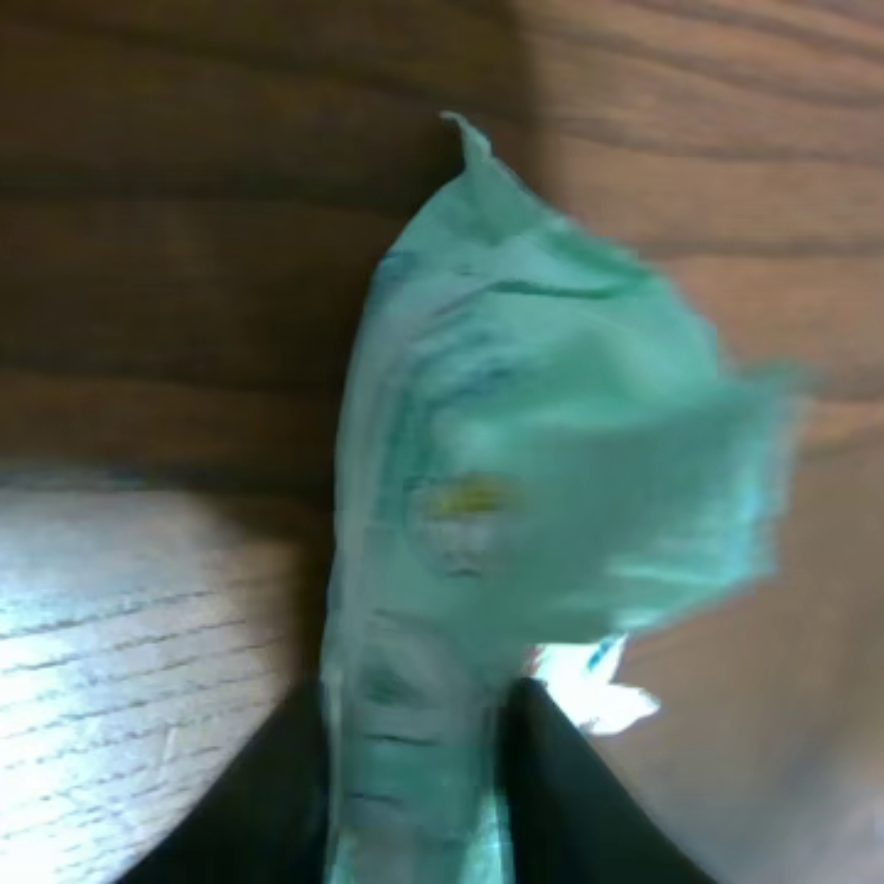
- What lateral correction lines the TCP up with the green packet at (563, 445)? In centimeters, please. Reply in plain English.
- 1.8 cm right, roughly.
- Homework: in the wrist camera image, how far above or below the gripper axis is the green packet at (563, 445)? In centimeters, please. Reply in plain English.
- Jog 3.3 cm up.
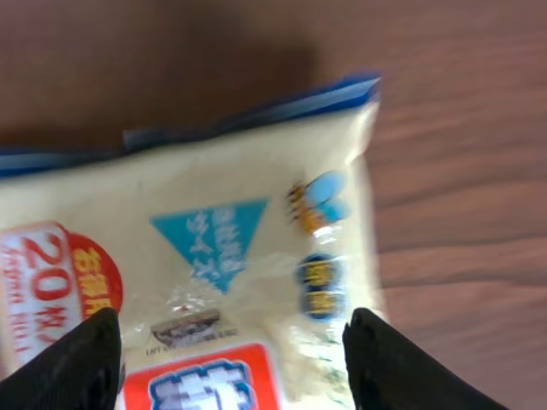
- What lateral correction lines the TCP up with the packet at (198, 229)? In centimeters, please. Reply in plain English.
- 0.8 cm left, roughly.
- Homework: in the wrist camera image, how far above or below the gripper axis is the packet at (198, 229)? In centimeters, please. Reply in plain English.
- Jog 1.6 cm up.
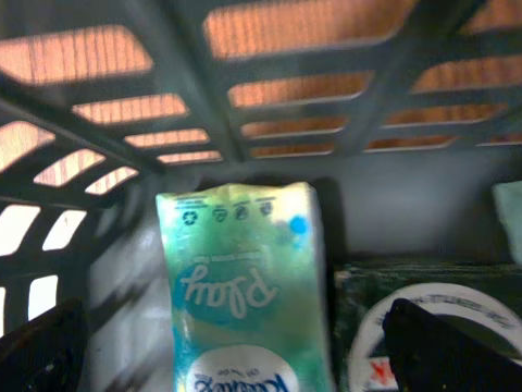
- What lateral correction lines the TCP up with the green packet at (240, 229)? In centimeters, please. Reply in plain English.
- 0.4 cm right, roughly.
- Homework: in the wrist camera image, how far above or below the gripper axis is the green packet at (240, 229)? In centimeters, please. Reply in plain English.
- Jog 1.4 cm up.
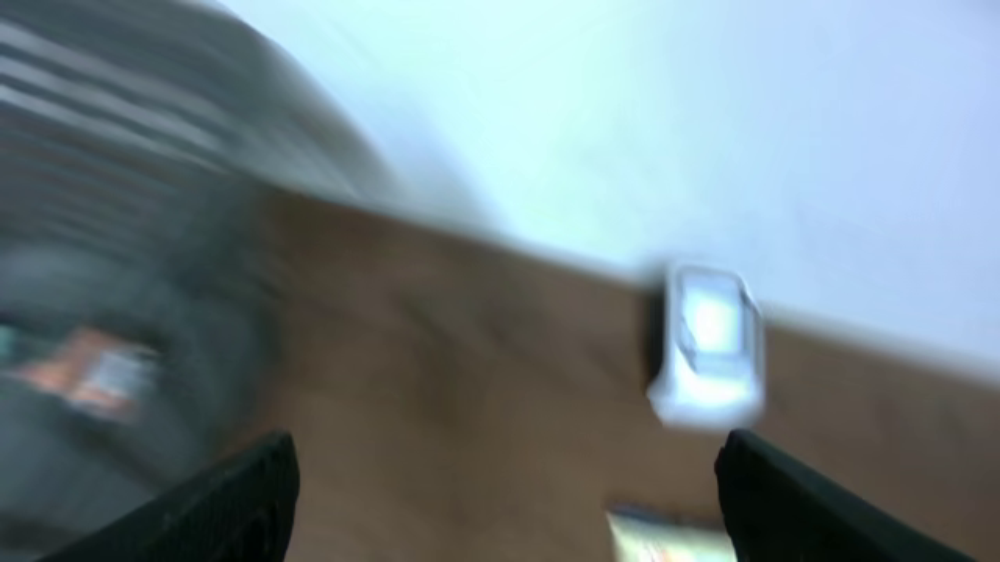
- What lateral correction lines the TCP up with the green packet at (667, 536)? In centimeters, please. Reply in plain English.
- 13.9 cm right, roughly.
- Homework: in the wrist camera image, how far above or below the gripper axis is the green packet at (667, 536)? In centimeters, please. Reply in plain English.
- Jog 30.9 cm down.
